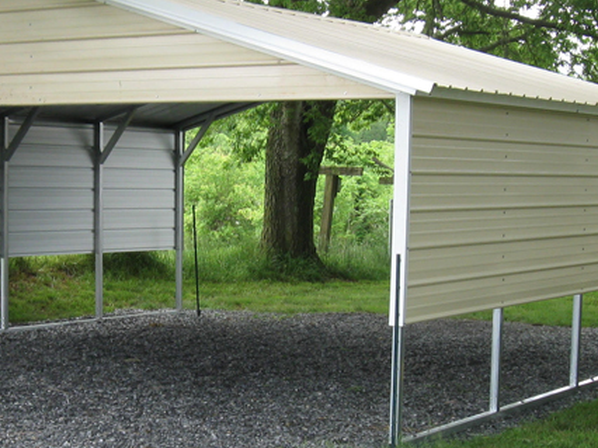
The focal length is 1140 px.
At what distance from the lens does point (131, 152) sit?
14.1 metres

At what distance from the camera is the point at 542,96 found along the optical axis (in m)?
8.87

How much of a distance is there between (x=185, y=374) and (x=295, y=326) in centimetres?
365

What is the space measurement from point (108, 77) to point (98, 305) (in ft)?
19.4

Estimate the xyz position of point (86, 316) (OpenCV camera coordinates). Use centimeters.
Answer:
(-266, 116, 1404)

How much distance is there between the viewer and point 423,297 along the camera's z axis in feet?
24.1

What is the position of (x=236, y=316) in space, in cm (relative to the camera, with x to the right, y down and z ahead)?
(-79, 117, 1438)

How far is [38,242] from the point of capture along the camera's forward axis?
13048 millimetres

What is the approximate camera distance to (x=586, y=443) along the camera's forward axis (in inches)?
313

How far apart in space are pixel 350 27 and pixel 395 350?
576cm

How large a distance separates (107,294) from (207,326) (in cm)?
343

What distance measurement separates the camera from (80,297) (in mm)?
15637

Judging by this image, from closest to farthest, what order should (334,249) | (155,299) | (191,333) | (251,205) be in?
(191,333), (155,299), (334,249), (251,205)

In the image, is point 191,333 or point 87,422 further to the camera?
point 191,333

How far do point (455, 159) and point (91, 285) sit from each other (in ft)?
32.4

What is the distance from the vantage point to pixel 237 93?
7.63 m

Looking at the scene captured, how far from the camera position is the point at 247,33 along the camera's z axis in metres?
7.59

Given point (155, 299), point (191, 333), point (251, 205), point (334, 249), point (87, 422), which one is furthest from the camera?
point (251, 205)

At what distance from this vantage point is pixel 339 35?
9.58m

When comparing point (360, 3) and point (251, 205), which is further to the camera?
point (251, 205)

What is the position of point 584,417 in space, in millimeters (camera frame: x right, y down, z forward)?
(2118, 1458, 8881)

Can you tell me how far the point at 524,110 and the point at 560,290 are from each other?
1.64m

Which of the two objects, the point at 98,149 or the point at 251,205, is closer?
the point at 98,149
